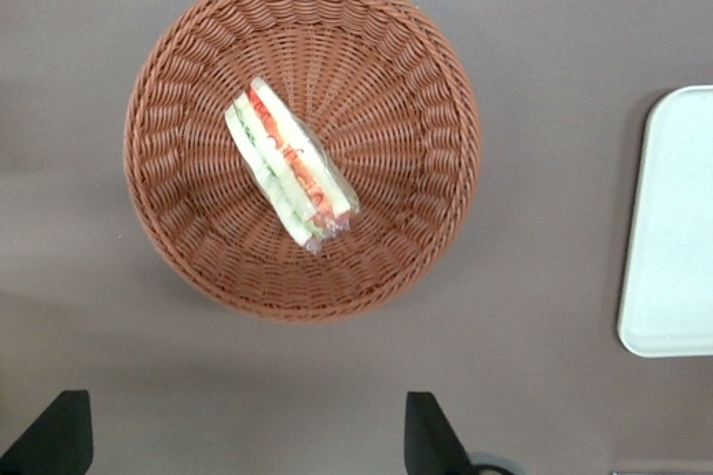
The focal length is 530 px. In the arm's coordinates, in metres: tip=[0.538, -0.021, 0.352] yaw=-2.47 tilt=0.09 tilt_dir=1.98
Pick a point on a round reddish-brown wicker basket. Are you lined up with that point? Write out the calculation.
Round reddish-brown wicker basket: at (357, 62)
Where the gripper would land: (280, 222)
Error right in the image ≈ 0.064 m
Error up in the image ≈ 0.116 m
Image right, in the arm's axes = (cos(yaw), sin(yaw)) = (cos(-2.47), sin(-2.47)) = (-0.783, -0.622)
Image up, in the arm's axes = (-sin(yaw), cos(yaw)) = (0.622, -0.783)
Move = error right · image right + error up · image up = 0.064 · (-0.783, -0.622) + 0.116 · (0.622, -0.783) = (0.022, -0.131) m
New position = tip + move = (0.538, -0.021) + (0.022, -0.131) = (0.560, -0.152) m
Distance to move = √(0.022² + (-0.131)²) = 0.133 m
Lined up (within 0.02 m)? 0.133 ≥ 0.02, so no
